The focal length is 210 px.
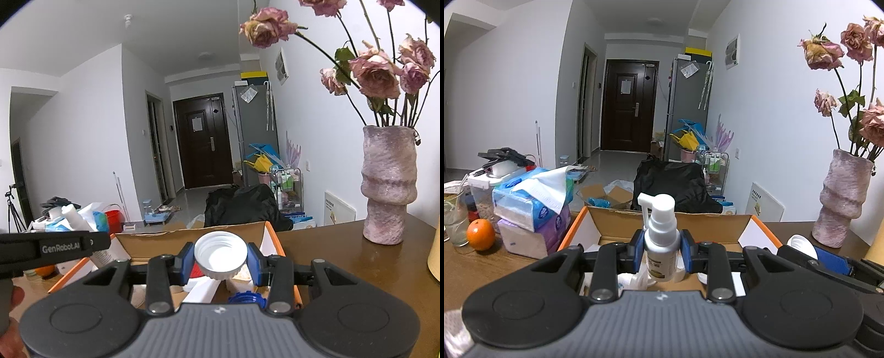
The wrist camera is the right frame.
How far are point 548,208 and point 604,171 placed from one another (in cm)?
289.9

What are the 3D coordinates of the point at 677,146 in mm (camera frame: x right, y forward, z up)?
(188, 2781, 500)

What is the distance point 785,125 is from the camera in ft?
3.345

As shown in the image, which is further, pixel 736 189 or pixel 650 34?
pixel 650 34

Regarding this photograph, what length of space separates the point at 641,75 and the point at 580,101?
5.204ft

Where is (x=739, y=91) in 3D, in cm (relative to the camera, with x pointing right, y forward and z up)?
(70.1, 166.9, 84.8)

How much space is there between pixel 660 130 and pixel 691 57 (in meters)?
2.082

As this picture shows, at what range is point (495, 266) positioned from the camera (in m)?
0.240

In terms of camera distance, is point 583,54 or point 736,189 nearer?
point 736,189

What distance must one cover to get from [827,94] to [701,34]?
11.205 ft

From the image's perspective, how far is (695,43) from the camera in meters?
2.913

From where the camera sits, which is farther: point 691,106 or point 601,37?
point 601,37

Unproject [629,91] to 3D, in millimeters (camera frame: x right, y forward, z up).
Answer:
(-726, 4109, 2002)

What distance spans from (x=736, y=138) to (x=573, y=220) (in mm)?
1633

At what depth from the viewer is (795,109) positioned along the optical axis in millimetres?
906

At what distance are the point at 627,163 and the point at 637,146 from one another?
0.994 meters

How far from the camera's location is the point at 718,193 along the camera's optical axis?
1.966m

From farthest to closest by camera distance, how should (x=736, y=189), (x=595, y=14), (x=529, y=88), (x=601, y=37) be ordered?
(x=601, y=37) → (x=595, y=14) → (x=529, y=88) → (x=736, y=189)

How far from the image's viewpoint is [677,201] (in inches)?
55.96

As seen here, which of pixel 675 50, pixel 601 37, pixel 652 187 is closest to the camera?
pixel 652 187

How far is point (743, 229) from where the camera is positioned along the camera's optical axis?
39.1 centimetres

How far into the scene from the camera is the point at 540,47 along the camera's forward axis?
1829mm

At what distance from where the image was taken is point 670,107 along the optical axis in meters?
2.671
